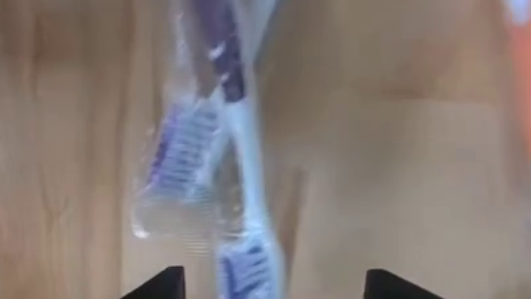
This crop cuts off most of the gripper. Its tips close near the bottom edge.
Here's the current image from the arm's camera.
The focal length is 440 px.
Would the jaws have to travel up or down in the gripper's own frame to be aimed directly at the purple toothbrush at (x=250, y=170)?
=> Up
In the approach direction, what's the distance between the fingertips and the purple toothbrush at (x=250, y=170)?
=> 1.2in
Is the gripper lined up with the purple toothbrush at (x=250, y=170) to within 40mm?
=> Yes
